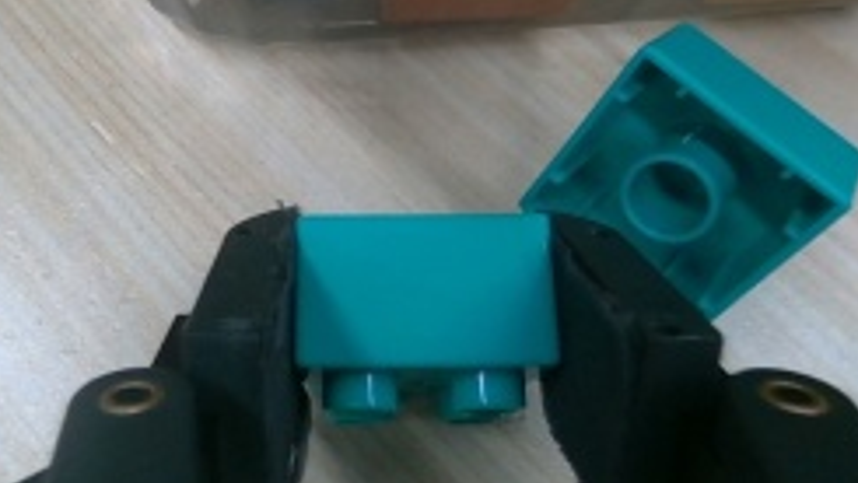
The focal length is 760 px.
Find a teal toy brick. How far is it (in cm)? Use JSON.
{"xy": [702, 162], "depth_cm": 10.1}
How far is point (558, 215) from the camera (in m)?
0.095
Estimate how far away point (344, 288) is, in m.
0.081
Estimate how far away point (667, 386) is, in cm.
6.9
